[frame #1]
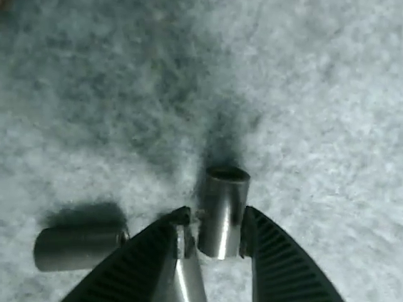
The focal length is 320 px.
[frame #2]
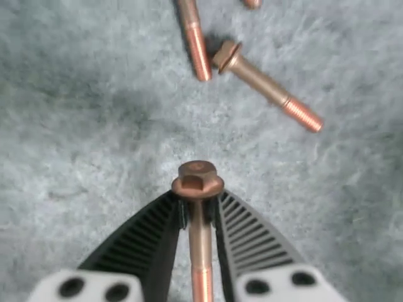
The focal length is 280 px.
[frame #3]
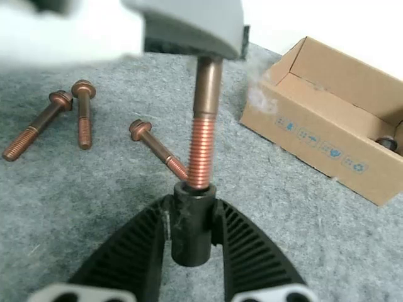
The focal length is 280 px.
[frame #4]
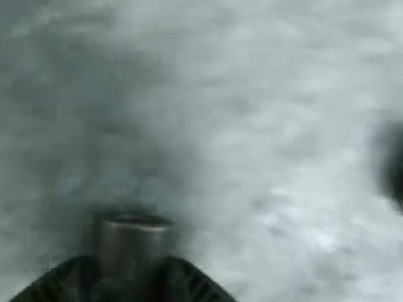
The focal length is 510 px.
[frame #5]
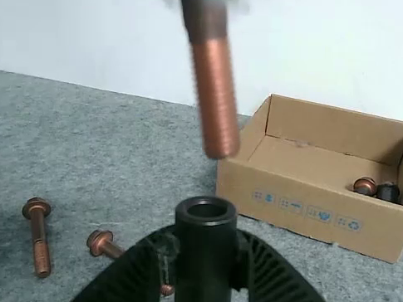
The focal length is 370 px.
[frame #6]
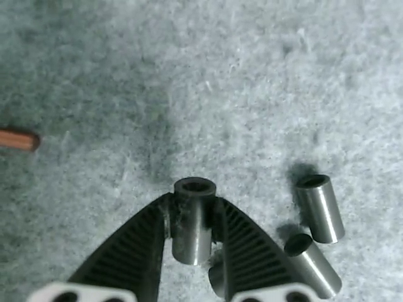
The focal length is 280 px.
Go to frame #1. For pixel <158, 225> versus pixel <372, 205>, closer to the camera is pixel <158, 225>.
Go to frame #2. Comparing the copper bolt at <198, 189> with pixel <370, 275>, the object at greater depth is pixel <370, 275>.
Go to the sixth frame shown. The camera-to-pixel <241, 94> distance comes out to one hundred fifty-three millimetres.
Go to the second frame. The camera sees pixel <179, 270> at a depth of one hundred ninety-five millimetres.
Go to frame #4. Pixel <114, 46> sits one hundred nineteen millimetres from the camera.
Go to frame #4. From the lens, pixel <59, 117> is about one hundred eighteen millimetres away.
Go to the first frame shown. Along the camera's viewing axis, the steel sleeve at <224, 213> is one hundred twenty-two millimetres out.
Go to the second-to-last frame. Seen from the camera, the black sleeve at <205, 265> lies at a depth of one hundred eight millimetres.
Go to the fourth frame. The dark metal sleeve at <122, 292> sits one hundred eight millimetres from the camera.
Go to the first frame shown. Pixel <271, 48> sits one hundred twenty millimetres from the camera.
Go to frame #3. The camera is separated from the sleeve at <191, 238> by one hundred fifteen millimetres.
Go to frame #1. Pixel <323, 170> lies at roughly one hundred thirty-three millimetres from the camera.
